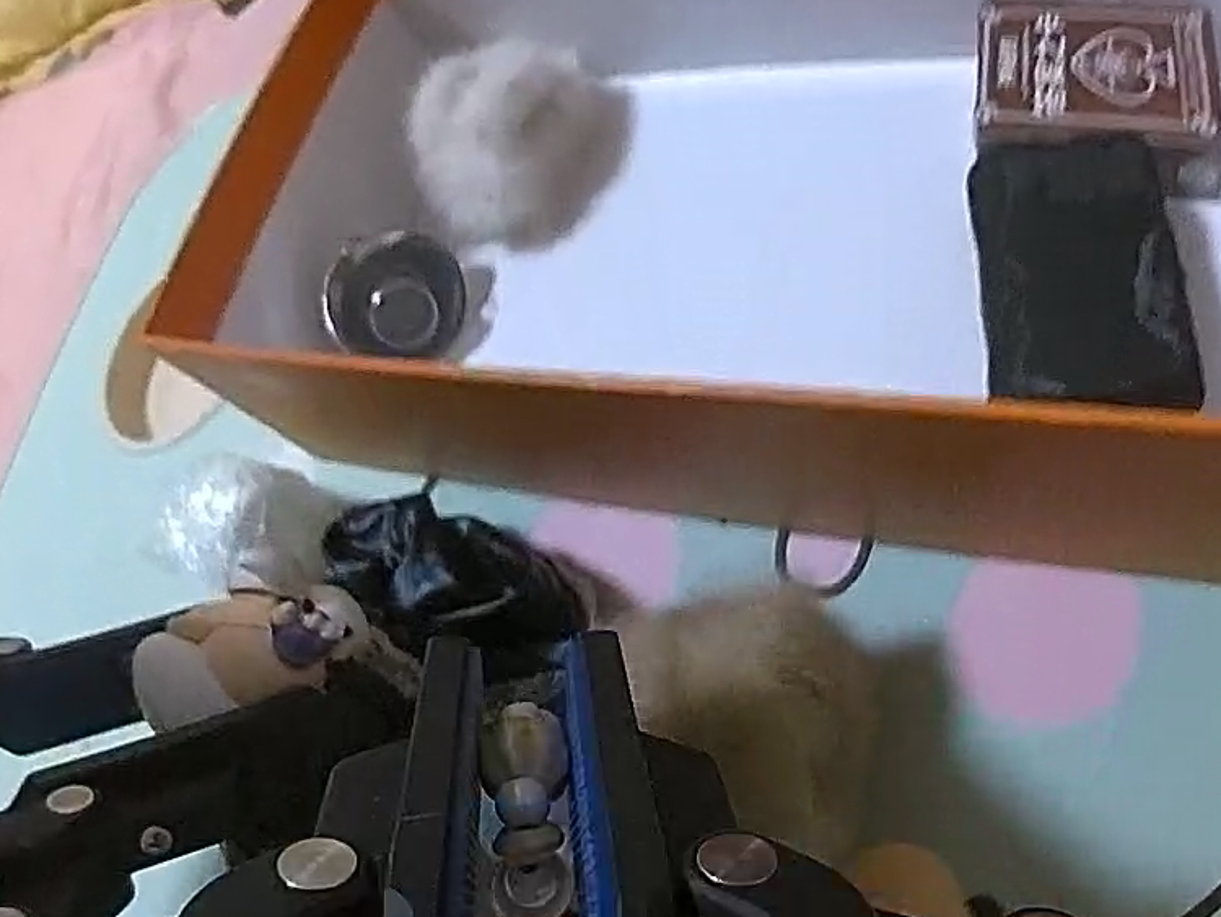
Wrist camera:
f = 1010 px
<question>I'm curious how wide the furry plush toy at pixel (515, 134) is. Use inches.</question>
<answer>2.3 in</answer>
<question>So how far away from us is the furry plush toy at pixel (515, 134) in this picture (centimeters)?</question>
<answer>25.2 cm</answer>
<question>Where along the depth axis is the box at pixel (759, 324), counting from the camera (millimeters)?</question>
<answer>221 mm</answer>
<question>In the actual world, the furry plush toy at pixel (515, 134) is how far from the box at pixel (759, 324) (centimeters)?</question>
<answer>8.1 cm</answer>
